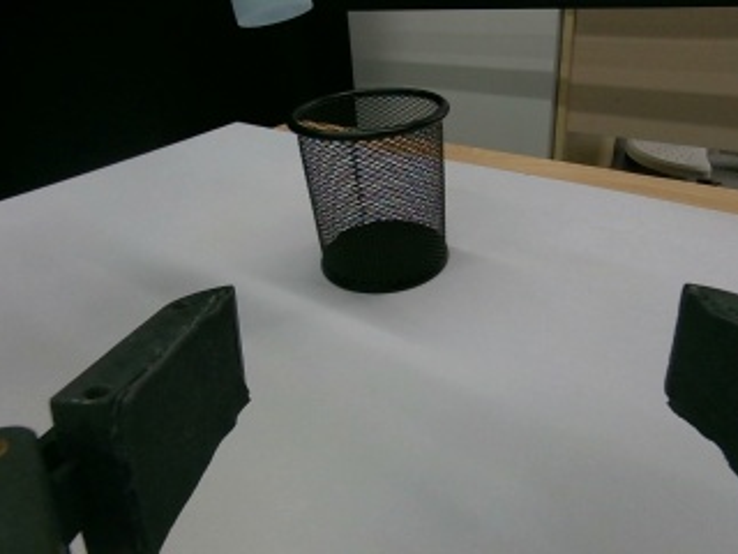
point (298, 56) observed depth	147 cm
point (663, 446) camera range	18 cm
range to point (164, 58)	118 cm
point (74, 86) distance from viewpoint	105 cm
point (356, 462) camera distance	20 cm
